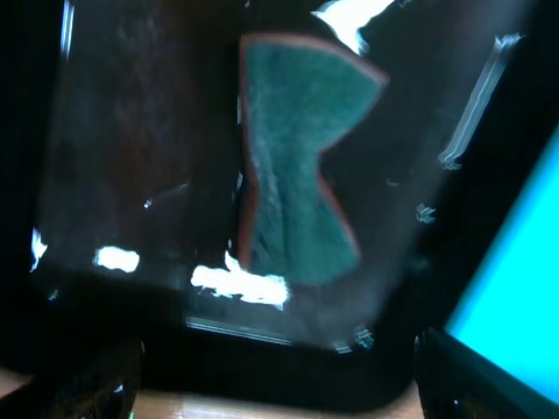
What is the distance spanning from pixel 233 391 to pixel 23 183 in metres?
0.135

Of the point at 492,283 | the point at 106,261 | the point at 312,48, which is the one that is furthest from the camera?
the point at 492,283

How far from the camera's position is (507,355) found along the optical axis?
0.736 feet

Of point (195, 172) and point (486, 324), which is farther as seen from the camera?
point (486, 324)

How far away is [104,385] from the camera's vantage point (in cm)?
7.8

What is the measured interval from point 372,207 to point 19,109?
0.148m

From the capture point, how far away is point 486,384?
0.064m

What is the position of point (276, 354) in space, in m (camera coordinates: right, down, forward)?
(-0.002, 0.077, 0.200)

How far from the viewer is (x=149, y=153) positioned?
0.504ft

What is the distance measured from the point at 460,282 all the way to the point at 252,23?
5.64 inches

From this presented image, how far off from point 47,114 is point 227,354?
0.137 m

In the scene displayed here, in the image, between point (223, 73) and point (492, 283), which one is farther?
point (492, 283)

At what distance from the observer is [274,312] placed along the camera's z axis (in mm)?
191

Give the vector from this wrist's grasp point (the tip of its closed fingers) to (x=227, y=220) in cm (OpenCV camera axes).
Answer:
(-2.2, -2.9, 7.4)

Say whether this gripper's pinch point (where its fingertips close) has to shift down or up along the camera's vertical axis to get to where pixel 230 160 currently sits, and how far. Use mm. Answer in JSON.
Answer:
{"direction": "up", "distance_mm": 55}

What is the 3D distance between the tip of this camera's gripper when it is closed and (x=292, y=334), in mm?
108

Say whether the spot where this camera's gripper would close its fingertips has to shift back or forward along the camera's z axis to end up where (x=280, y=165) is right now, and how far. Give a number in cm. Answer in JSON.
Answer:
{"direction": "forward", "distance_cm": 6.7}

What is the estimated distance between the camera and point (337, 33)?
145mm

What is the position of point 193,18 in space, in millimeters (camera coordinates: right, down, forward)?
(-31, -70, 138)

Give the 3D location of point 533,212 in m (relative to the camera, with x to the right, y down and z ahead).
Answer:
(0.128, 0.002, 0.188)

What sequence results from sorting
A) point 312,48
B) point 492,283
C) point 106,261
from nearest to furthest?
point 312,48 < point 106,261 < point 492,283

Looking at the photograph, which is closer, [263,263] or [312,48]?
[312,48]

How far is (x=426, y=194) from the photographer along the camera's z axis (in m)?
0.176

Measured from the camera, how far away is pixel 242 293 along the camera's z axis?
0.606 ft

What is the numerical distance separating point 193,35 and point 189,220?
0.075 metres

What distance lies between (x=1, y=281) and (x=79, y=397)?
122 millimetres

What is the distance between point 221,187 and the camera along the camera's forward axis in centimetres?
16.3
